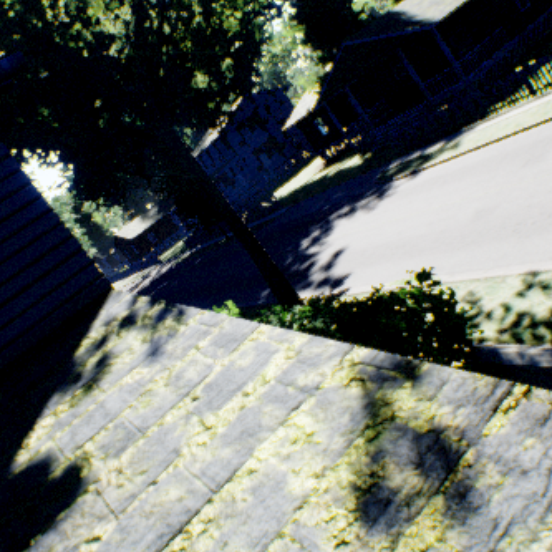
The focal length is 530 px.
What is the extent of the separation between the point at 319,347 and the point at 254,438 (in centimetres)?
58

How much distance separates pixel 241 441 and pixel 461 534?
102 centimetres

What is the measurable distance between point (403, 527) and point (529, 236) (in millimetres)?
11192

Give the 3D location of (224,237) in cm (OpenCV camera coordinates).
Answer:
(-456, -331, 4466)

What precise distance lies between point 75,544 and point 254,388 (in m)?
1.04

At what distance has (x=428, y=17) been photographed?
28976 millimetres

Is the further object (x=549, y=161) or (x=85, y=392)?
(x=549, y=161)

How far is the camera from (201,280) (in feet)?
108

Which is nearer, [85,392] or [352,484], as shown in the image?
[352,484]

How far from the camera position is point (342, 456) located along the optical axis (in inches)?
78.7

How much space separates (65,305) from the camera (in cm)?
510

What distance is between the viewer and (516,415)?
71.4 inches

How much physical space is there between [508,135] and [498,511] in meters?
19.5

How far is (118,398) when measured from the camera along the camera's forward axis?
10.6 ft

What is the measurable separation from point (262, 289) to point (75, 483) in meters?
19.0

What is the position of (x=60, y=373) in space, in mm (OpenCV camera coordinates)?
(-1714, 767, 4061)

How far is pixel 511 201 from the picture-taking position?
13.8 meters

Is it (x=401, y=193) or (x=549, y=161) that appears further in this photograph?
(x=401, y=193)

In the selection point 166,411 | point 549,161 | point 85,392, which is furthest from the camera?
point 549,161

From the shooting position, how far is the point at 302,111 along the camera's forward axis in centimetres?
4584

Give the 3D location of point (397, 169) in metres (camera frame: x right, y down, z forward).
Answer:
(5.44, -4.96, 25.06)

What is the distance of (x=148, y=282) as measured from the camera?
175 ft

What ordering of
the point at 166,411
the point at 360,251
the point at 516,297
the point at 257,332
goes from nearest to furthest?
the point at 166,411 < the point at 257,332 < the point at 516,297 < the point at 360,251
